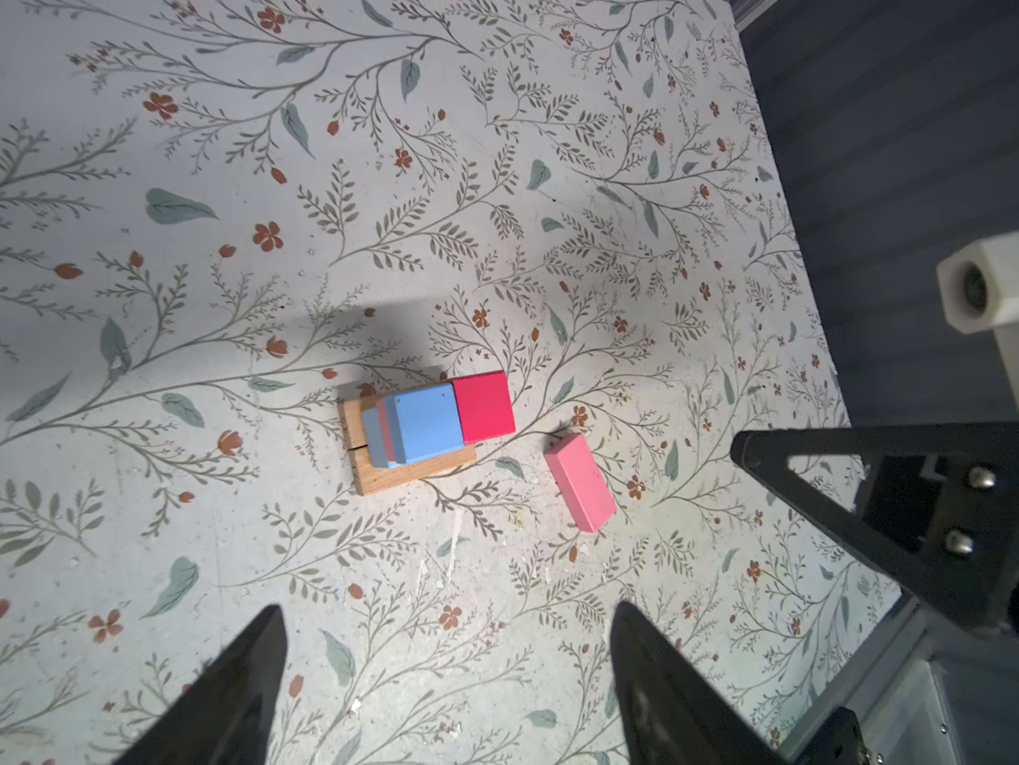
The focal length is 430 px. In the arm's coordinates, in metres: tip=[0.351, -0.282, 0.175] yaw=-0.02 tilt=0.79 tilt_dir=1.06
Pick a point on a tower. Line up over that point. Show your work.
Tower: pixel (417, 431)
Spot straight below the gripper: (317, 543)
Error right in the picture ≈ 0.027 m
Error up in the picture ≈ 0.051 m
Picture right, in the arm's axes = (cos(yaw), sin(yaw)) = (cos(-0.02), sin(-0.02)) = (1.000, -0.020)
Picture up, in the arm's axes = (-sin(yaw), cos(yaw)) = (0.020, 1.000)
Move = error right * picture right + error up * picture up = 0.027 * (1.000, -0.020) + 0.051 * (0.020, 1.000) = (0.028, 0.050) m
Goal = tip + move = (0.351, -0.282) + (0.028, 0.050) = (0.379, -0.232) m
Distance to move = sqrt(0.028^2 + 0.050^2) = 0.057 m
Lined up already (within 0.02 m)? 0.057 >= 0.02, so no
